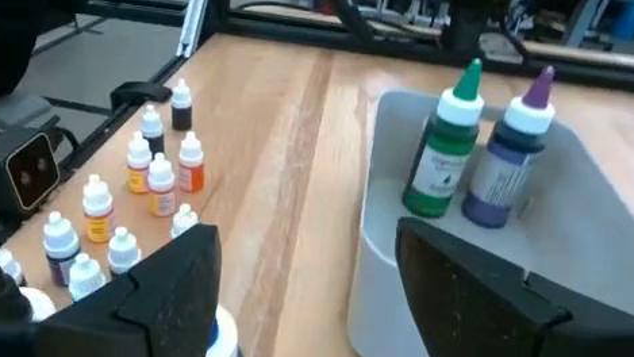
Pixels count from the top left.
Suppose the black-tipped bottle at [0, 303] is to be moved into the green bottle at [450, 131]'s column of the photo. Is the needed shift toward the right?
yes
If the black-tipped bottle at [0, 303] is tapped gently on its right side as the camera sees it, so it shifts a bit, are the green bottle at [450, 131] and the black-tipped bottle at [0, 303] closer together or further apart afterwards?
further apart
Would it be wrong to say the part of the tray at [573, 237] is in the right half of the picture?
no
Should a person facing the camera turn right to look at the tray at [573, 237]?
no
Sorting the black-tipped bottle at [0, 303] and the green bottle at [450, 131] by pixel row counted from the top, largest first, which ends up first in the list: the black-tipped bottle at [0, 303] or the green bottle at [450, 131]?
the black-tipped bottle
